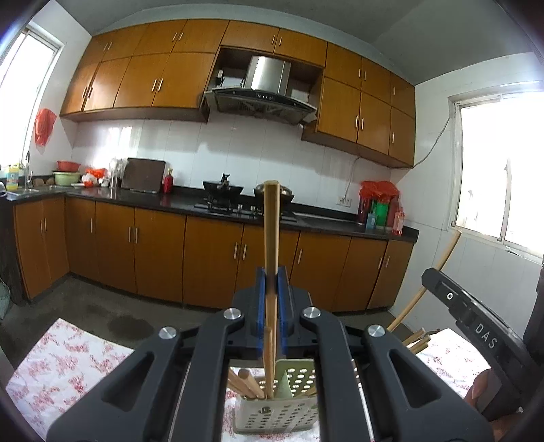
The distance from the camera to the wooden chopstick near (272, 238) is 0.101 m.
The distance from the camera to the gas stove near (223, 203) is 1.468 m.
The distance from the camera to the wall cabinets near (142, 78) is 1.137 m.
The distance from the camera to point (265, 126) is 1.735 m.
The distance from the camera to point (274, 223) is 0.098 m.
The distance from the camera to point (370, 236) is 1.472 m.
